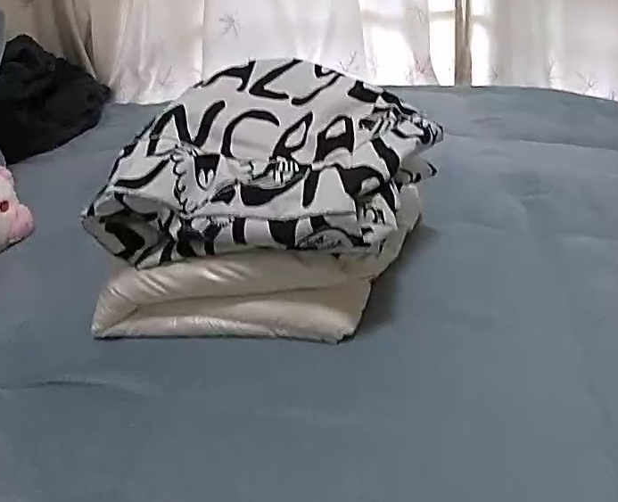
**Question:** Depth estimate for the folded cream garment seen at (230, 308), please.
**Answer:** Depth: 51.2 centimetres.

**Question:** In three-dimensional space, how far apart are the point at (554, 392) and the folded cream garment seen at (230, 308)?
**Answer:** ~29.9 centimetres

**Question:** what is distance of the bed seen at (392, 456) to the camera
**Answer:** Roughly 36.9 centimetres.

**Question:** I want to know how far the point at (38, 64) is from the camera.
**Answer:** Its depth is about 130.9 centimetres.

